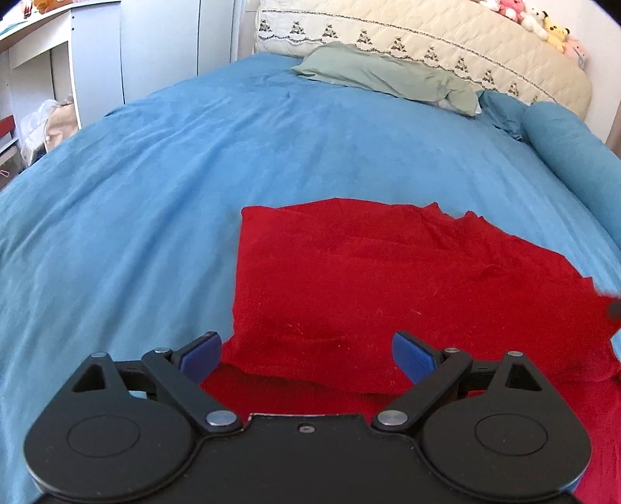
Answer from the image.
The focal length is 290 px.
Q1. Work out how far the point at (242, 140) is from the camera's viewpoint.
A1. Around 15 in.

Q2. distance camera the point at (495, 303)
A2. Around 9 in.

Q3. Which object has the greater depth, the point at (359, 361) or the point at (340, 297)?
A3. The point at (340, 297).

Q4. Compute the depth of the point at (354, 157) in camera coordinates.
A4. Around 15 in.

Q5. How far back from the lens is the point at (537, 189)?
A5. Around 19 in.

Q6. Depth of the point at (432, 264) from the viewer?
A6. Around 9 in.

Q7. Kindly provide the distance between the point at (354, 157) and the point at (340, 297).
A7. Around 10 in.

